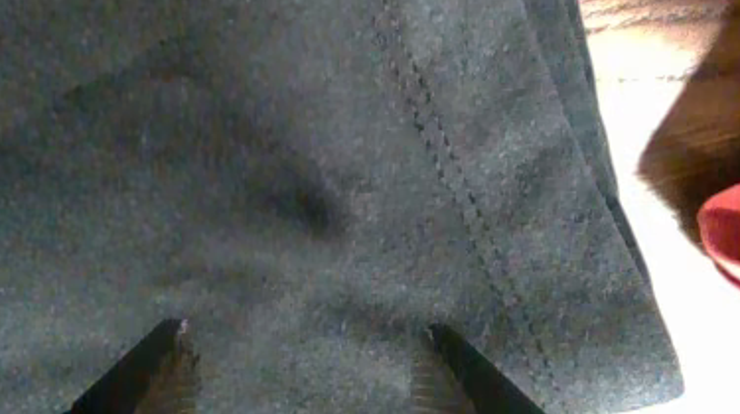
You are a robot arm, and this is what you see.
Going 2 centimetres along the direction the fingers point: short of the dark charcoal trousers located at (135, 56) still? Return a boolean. true
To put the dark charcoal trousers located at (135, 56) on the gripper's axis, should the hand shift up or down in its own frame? up
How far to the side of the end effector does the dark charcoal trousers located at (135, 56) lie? left: 3.1 centimetres
